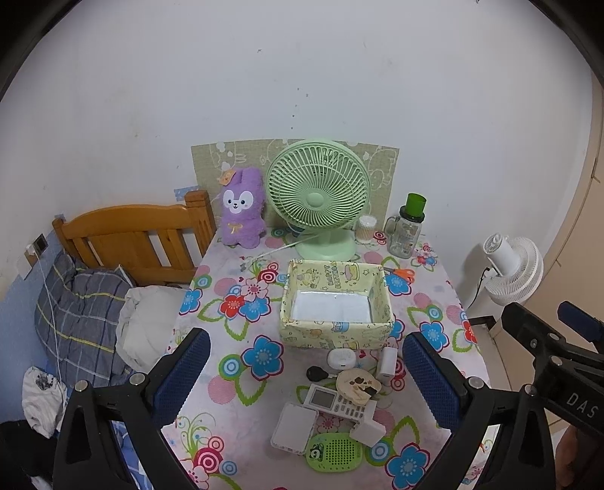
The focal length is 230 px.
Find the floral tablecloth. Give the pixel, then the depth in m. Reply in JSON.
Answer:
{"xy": [227, 339], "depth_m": 0.446}

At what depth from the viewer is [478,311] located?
1177 mm

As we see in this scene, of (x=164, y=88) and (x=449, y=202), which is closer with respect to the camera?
(x=164, y=88)

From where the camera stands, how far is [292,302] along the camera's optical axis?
0.49 metres

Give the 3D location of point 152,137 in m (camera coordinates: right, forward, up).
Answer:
(-0.464, 0.516, 0.384)

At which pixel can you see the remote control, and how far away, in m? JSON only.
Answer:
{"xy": [337, 402], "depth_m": 0.340}

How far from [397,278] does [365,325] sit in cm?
26.5

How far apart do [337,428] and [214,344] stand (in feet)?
0.95

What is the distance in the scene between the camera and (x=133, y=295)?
0.61 m

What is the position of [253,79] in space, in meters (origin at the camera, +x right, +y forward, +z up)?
(-0.131, 0.439, 0.466)

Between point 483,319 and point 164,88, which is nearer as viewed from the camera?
point 164,88

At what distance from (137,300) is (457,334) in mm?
913

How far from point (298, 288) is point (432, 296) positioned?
0.35 metres

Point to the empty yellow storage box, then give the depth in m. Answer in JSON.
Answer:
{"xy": [336, 332], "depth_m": 0.379}

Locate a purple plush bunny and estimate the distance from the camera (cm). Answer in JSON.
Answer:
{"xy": [242, 207], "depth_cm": 60.0}

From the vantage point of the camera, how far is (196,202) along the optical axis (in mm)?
635

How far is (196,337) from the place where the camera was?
9.7 cm

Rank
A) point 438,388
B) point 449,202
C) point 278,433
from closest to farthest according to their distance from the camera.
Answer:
point 438,388 → point 278,433 → point 449,202

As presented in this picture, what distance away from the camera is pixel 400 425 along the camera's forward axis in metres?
0.31

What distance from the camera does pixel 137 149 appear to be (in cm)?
53.2

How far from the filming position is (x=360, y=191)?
0.43 metres
